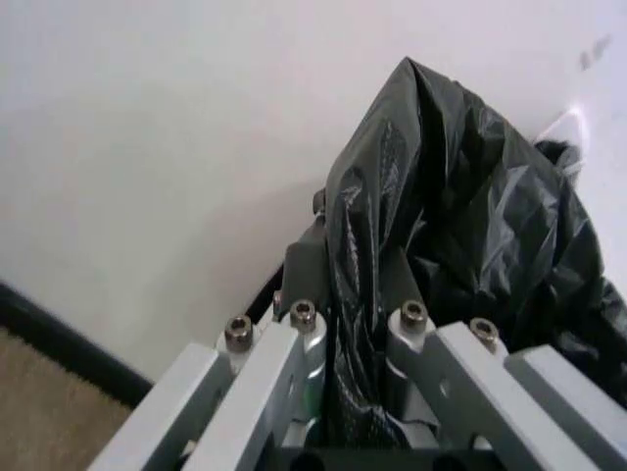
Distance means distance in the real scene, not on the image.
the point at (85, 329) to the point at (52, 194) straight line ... 150 mm
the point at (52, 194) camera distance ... 346 mm
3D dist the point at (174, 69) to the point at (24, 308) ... 315 mm
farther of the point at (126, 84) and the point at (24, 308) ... the point at (24, 308)
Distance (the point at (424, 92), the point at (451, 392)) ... 105 mm
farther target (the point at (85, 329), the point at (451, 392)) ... the point at (85, 329)
